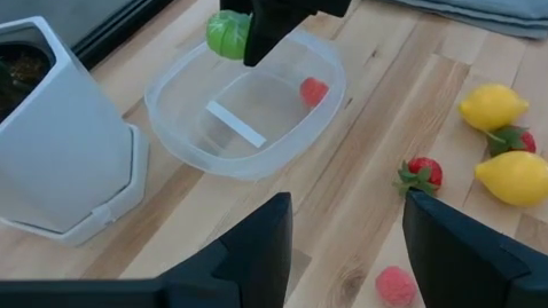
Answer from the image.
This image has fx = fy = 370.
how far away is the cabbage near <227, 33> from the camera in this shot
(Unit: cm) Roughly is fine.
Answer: Somewhere near 33 centimeters.
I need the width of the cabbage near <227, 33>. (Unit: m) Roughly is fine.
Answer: 0.04 meters or so.
